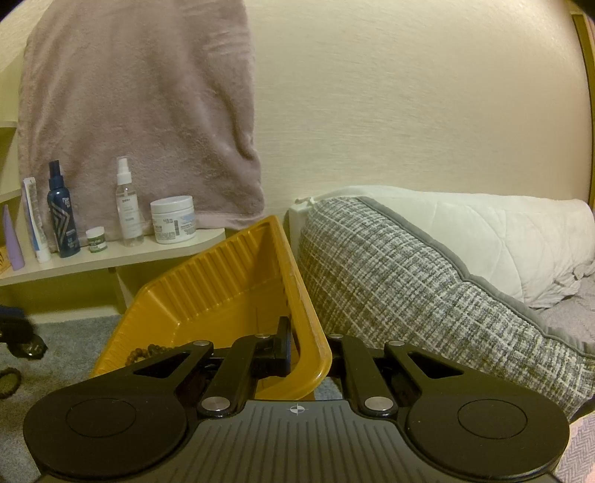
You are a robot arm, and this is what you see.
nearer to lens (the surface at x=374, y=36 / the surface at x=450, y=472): The surface at x=450, y=472
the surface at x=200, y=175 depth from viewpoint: 390 mm
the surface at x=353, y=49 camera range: 419 mm
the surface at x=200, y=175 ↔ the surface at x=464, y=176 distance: 603 mm
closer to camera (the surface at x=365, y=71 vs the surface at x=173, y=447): The surface at x=173, y=447
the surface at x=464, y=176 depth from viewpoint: 587 mm
